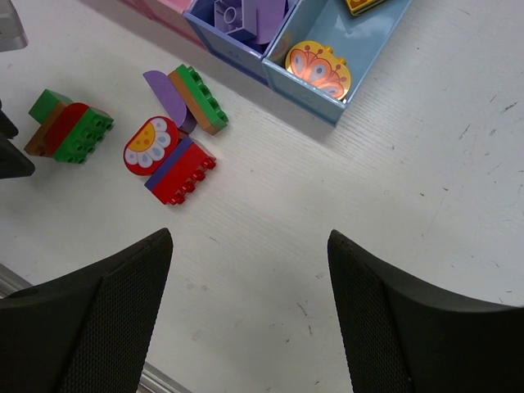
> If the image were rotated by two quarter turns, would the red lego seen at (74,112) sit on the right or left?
Right.
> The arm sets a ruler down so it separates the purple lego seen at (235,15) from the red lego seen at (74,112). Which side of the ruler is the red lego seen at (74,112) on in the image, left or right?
Left.
